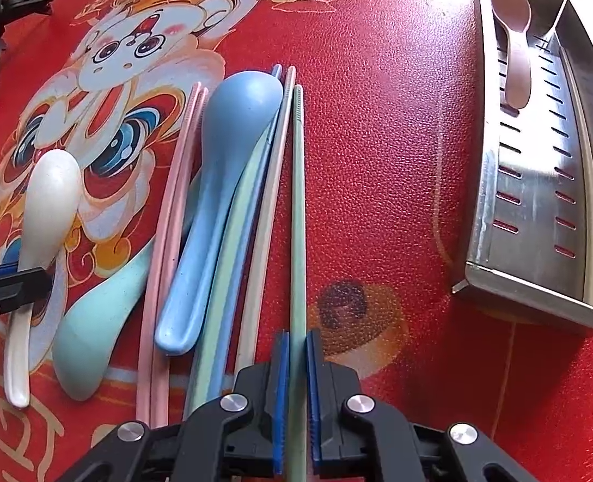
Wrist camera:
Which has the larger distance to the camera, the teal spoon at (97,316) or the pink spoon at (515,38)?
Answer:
The pink spoon
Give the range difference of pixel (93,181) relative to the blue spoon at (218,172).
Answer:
31 mm
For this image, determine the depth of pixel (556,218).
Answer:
134 mm
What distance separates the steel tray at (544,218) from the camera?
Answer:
135 mm
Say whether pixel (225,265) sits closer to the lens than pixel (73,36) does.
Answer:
Yes
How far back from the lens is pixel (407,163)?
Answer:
154 mm
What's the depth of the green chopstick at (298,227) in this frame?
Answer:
146 mm
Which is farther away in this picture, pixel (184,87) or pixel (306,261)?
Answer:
Pixel (184,87)
